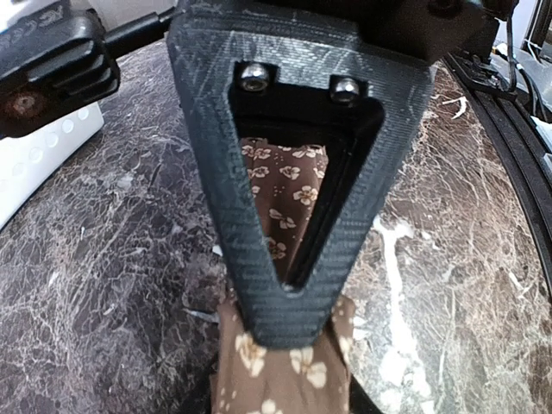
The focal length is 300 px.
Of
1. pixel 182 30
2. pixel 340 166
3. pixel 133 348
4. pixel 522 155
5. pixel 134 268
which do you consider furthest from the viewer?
pixel 522 155

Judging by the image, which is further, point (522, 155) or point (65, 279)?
point (522, 155)

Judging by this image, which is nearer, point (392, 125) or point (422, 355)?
point (392, 125)

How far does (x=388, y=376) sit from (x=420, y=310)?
1.24 inches

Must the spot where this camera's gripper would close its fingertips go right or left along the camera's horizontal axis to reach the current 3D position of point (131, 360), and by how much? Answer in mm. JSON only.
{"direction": "left", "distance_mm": 56}

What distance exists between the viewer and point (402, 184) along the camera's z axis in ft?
0.504

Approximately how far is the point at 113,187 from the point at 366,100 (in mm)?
147

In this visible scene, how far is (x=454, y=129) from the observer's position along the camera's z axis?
7.47 inches

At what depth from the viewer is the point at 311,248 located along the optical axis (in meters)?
0.072

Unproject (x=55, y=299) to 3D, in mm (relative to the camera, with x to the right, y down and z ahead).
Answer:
(-102, 44, 111)

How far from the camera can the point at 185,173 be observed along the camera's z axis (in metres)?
0.161

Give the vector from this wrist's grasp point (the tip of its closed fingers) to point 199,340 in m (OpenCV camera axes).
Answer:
(-0.029, -0.004, 0.011)

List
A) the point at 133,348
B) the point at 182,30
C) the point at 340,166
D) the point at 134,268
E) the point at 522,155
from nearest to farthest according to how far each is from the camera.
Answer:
the point at 182,30 < the point at 340,166 < the point at 133,348 < the point at 134,268 < the point at 522,155

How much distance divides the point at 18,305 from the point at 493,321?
0.752 feet

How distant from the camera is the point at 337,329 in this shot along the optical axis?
0.070m

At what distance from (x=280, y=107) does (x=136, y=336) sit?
10.1 centimetres

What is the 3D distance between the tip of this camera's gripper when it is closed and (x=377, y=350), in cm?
4.0

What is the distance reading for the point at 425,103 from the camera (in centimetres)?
6.4

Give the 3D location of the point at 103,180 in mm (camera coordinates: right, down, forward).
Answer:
(-100, -17, 160)

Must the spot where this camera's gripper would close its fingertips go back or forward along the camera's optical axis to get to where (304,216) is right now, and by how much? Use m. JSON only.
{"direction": "forward", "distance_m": 0.048}

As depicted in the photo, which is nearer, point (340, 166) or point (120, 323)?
point (340, 166)

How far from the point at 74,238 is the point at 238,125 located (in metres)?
0.115

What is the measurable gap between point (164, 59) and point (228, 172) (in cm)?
28.2

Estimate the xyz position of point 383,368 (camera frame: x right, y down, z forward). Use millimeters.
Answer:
(43, 60, 95)

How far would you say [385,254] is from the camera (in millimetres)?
126

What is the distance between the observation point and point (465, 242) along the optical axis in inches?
5.03

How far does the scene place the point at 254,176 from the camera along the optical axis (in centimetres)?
15.7
